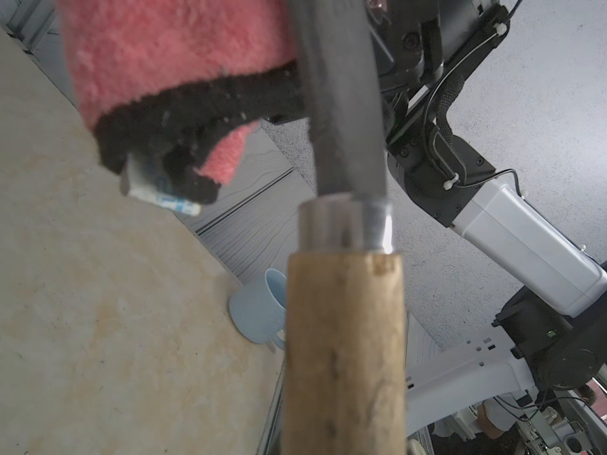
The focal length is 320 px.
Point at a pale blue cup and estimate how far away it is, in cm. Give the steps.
Pixel: (258, 303)
Opposite edges: (256, 342), (258, 277)
Apparent size = √((258 − 256)² + (342 − 277)²) = 65 px
Actual size ≈ 10.6 cm
Distance = focal length × actual size / apparent size = 320 × 10.6 / 65 = 52.2 cm
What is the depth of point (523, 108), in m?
0.557
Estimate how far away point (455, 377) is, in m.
0.373
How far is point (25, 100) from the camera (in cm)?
44.8
